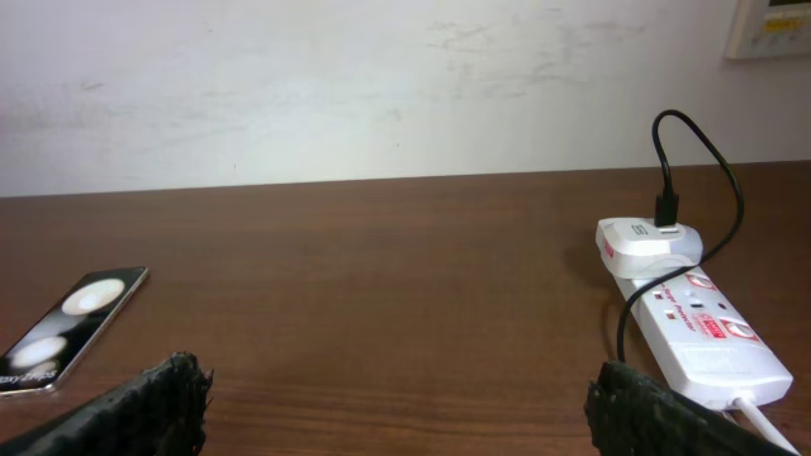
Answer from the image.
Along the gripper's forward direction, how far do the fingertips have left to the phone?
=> 20 cm
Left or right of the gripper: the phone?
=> Left
